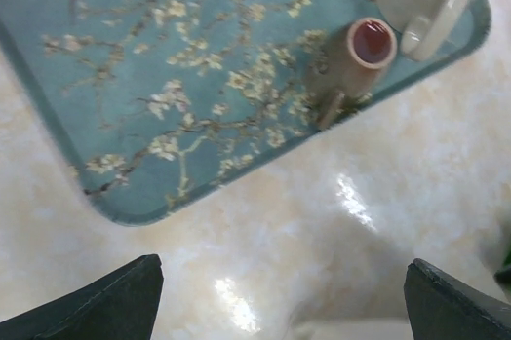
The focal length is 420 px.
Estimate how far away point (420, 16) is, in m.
0.382
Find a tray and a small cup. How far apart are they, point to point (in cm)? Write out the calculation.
Tray: pixel (158, 64), depth ≈ 38.4 cm
Small cup: pixel (350, 63), depth ≈ 33.6 cm
Difference in the image plane ≈ 16.8 cm
Depth difference = 38.4 − 33.6 = 4.8 cm
Total distance = √(difference in the image plane² + depth difference²) = √(16.8² + 4.8²) = 17.5 cm
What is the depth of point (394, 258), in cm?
43.3
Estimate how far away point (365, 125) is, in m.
0.430
